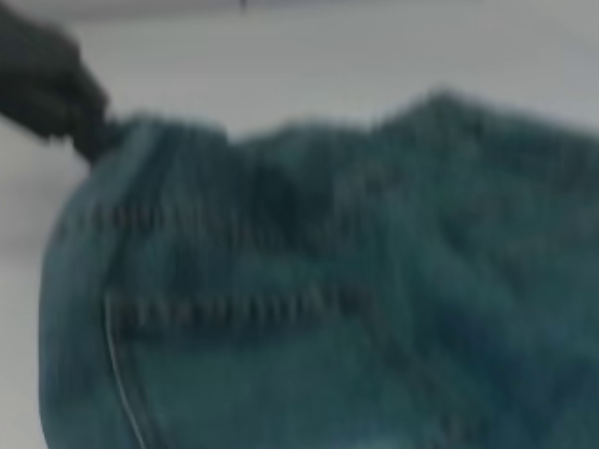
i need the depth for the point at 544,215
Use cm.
56.4 centimeters.
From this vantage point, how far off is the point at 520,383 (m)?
Estimated at 0.432 meters.
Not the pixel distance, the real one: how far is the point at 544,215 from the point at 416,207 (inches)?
Just about 2.6 inches.
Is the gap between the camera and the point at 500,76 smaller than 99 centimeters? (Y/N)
Y
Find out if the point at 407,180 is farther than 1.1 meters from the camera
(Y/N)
N
